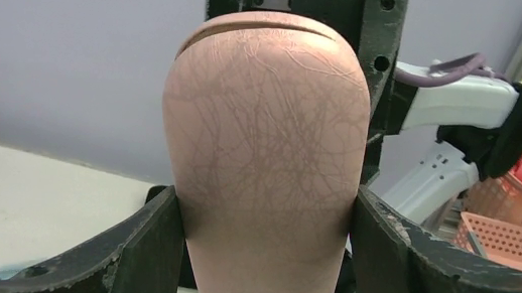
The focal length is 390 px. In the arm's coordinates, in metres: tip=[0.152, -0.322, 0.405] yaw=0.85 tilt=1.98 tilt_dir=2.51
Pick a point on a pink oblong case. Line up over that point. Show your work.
Pink oblong case: pixel (265, 103)
Going straight down, the gripper lands: below the picture
Offset right in the picture ≈ -0.009 m
Offset up in the picture ≈ -0.025 m, ignoring height (the point only appears above the landing spot because of the viewpoint)
Picture right, in the arm's axes = (cos(yaw), sin(yaw)) = (cos(0.85), sin(0.85)) = (0.660, 0.751)
Picture up, in the arm's axes = (-sin(yaw), cos(yaw)) = (-0.751, 0.660)
Move = offset right × picture right + offset up × picture up = -0.009 × (0.660, 0.751) + (-0.025) × (-0.751, 0.660) = (0.013, -0.023) m
Target = tip + move = (0.152, -0.322) + (0.013, -0.023) = (0.165, -0.345) m
Length of the move = √(0.013² + (-0.023)²) = 0.026 m
Lined up already (within 0.02 m)? 0.026 ≥ 0.02, so no
